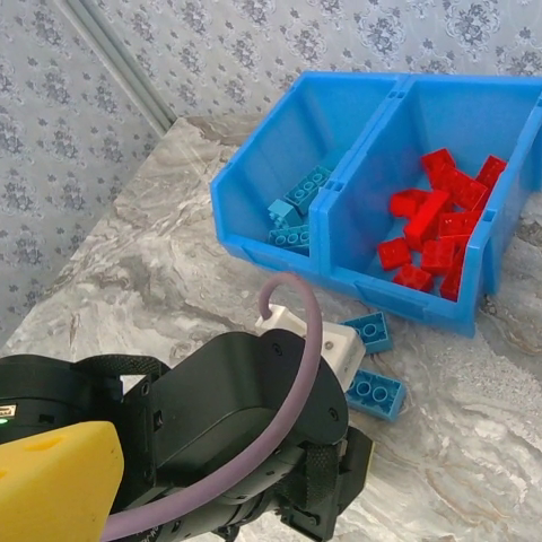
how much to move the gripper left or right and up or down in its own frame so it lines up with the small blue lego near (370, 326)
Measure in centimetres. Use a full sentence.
The in-plane displacement from the gripper axis to the small blue lego near (370, 326) amounts to 3.8 centimetres right and 15.7 centimetres down.
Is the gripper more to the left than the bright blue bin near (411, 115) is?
Yep
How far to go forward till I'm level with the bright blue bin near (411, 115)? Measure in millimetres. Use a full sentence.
To be level with the bright blue bin near (411, 115), the gripper must still advance 438 millimetres.
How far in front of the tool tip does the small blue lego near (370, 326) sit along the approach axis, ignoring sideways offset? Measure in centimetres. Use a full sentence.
Only counting the approach direction, the small blue lego near (370, 326) is forward of the fingertip plane by 29.2 centimetres.
